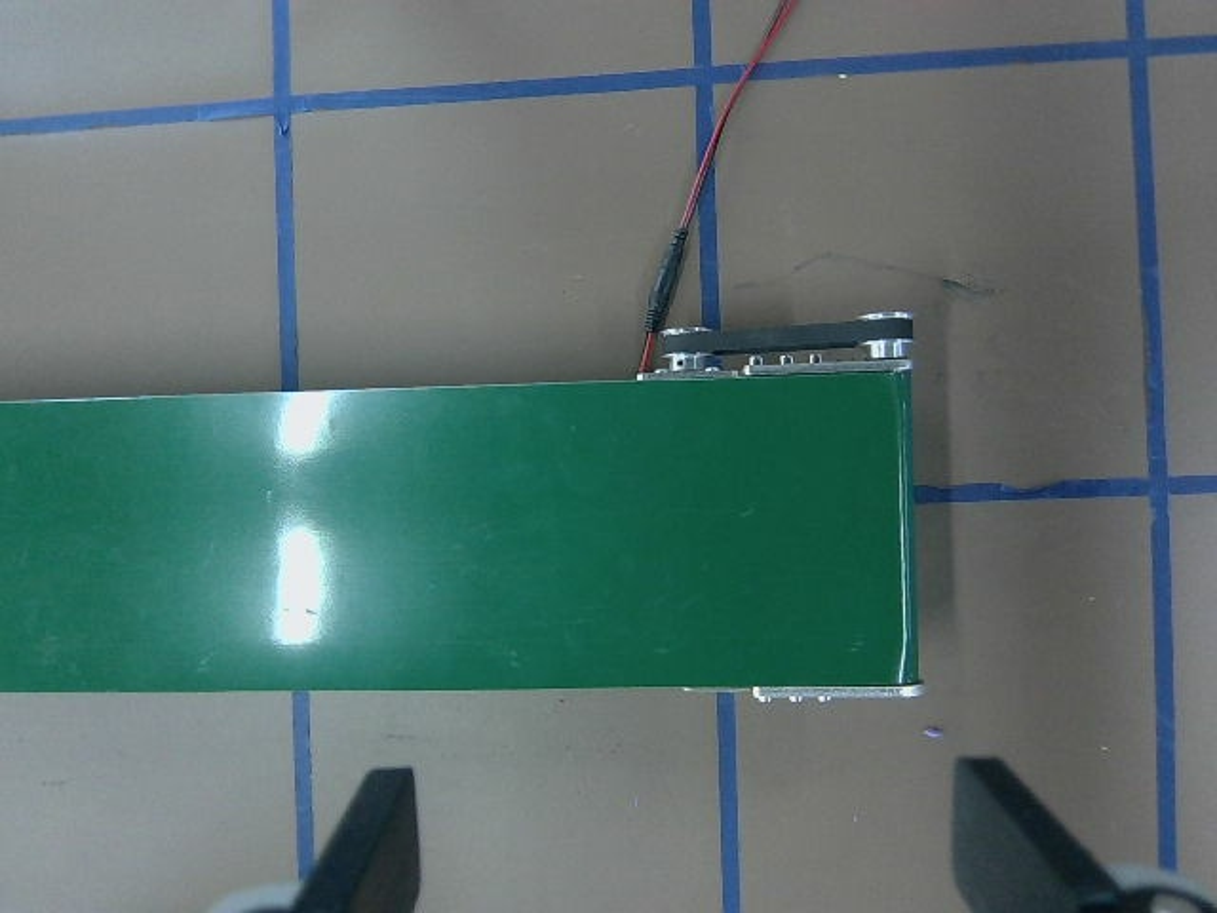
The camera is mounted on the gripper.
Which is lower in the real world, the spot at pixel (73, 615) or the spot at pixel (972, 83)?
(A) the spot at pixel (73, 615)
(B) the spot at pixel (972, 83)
(B) the spot at pixel (972, 83)
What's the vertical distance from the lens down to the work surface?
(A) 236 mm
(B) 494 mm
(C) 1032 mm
(B) 494 mm
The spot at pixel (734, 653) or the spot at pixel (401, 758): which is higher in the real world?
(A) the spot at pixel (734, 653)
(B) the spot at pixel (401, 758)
(A) the spot at pixel (734, 653)
